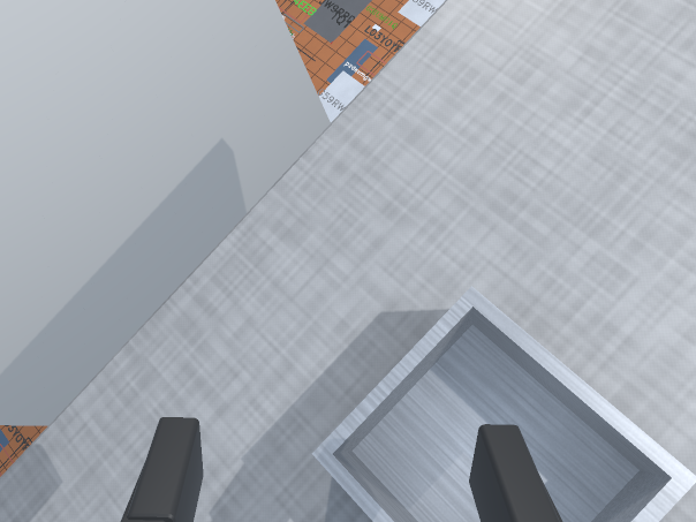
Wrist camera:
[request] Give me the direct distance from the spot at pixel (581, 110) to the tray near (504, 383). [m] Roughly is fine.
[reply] Around 0.13 metres
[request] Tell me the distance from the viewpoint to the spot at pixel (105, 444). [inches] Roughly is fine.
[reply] Around 11 inches
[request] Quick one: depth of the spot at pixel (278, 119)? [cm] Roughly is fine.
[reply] Around 92 centimetres
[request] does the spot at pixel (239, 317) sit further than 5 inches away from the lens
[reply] Yes
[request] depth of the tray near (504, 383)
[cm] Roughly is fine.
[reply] Around 25 centimetres
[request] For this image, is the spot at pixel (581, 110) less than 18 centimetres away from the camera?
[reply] No
